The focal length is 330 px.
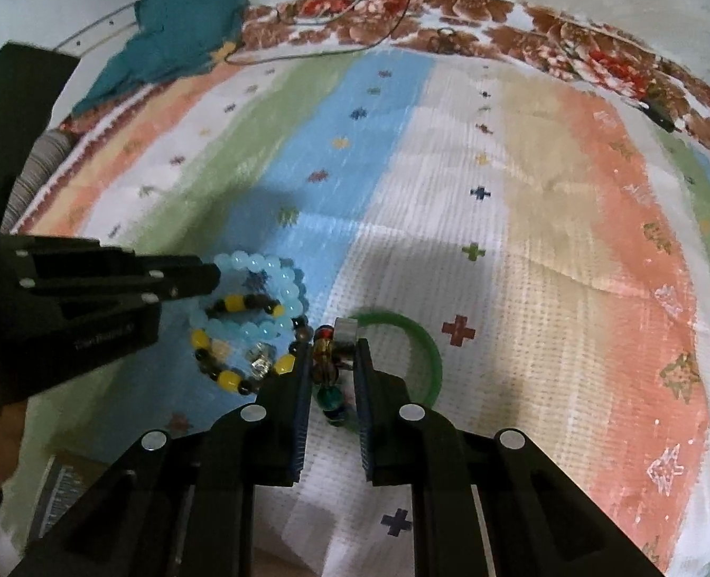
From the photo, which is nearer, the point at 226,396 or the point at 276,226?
the point at 226,396

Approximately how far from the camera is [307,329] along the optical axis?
198mm

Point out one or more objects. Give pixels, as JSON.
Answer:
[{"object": "yellow-and-dark bead bracelet", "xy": [254, 352]}]

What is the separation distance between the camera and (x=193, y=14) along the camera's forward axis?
1.708 feet

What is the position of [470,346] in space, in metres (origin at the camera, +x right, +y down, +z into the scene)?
(0.068, 0.034, 0.181)

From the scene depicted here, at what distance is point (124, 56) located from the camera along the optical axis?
1.630 feet

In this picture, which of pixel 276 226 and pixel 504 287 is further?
pixel 276 226

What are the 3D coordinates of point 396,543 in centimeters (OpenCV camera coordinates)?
(2.3, 13.1, 12.8)

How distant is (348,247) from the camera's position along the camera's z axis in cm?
22.8

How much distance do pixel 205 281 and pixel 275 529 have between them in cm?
14.2

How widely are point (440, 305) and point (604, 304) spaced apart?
4.87 inches

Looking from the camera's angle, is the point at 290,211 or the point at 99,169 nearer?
the point at 290,211

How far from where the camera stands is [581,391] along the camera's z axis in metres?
0.15

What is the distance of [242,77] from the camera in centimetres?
43.8

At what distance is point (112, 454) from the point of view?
155mm

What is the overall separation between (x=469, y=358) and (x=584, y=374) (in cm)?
7.9

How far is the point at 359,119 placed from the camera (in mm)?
322

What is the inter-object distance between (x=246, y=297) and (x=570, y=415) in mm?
223
